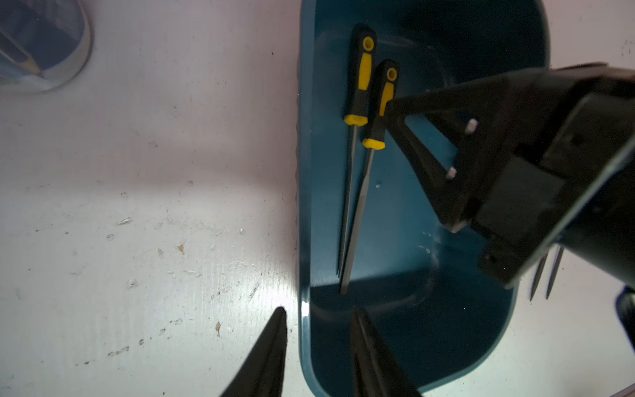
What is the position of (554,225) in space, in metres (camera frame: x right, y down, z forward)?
(0.081, 0.010, 0.075)

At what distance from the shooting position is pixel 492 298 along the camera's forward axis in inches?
6.52

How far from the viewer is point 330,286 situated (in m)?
0.183

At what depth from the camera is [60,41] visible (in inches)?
4.00

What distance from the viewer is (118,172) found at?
0.131m

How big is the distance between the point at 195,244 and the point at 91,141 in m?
0.079

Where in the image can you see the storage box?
(305, 205)

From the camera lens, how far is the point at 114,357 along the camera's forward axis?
144 mm

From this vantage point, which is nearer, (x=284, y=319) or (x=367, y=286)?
(x=284, y=319)

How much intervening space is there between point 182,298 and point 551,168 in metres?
0.205

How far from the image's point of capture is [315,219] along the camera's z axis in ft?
0.565

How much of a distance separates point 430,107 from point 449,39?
10.4 centimetres

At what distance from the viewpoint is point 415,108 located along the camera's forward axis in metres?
0.127

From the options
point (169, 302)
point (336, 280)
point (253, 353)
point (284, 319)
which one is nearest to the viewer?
point (253, 353)

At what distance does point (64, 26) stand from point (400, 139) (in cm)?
17.6

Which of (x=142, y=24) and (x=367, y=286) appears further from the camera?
(x=367, y=286)

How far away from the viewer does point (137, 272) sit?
0.142m

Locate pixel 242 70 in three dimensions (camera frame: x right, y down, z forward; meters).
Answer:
(-0.049, -0.076, 0.144)
